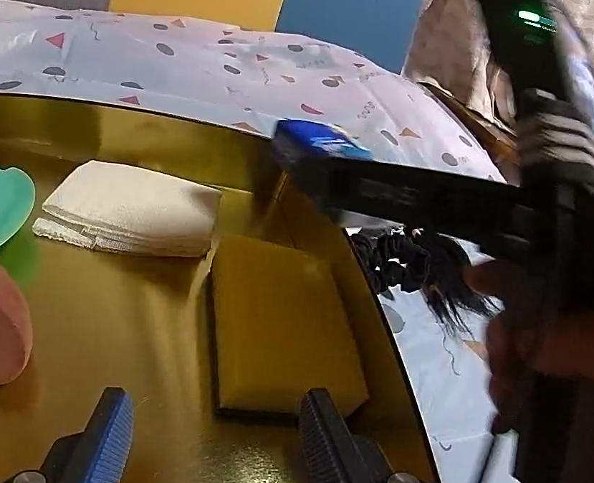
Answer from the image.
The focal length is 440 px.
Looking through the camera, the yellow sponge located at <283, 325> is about 0.21 metres away.
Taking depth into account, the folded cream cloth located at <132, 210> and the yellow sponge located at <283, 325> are 0.11 metres apart.
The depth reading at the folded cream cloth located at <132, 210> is 0.25 metres.
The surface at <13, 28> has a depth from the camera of 0.47 metres.
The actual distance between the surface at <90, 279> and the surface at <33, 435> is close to 0.10 metres.
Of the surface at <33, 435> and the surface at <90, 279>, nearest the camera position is the surface at <33, 435>.
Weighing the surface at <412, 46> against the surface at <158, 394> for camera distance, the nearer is the surface at <158, 394>.
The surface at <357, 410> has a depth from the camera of 0.21 metres.
